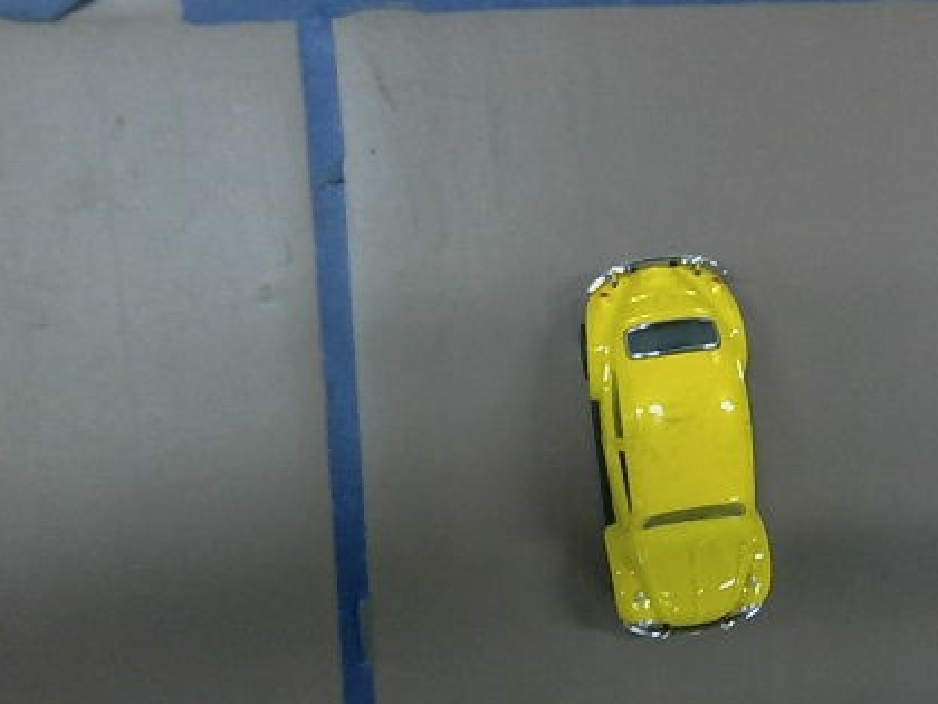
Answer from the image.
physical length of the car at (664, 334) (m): 0.103
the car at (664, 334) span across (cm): 4.2
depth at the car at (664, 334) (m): 0.278
